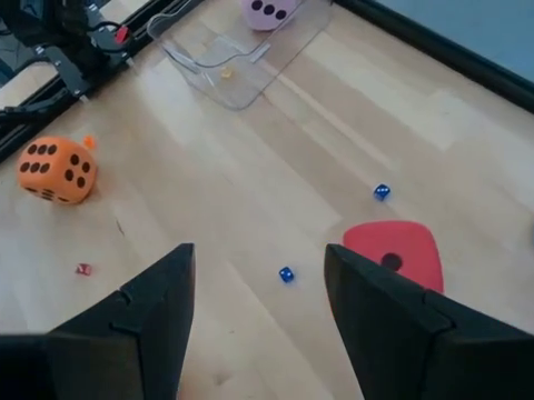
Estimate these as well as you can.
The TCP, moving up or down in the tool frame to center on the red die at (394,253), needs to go 10.5 cm down.
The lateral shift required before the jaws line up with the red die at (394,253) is 13.6 cm to the right.
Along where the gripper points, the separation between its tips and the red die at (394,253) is 19.0 cm.
